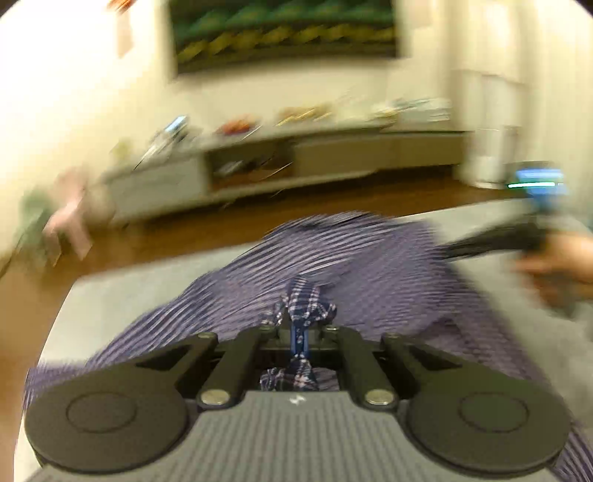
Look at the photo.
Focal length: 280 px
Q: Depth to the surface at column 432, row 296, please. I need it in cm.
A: 30.3 centimeters
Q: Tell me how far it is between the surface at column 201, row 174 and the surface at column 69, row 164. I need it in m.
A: 1.095 meters
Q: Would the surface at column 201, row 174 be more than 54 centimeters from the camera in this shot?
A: yes
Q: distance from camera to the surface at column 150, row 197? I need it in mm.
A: 1319 millimeters
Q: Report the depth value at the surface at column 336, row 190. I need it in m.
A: 1.604 meters
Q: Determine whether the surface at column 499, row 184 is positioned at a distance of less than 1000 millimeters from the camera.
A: no
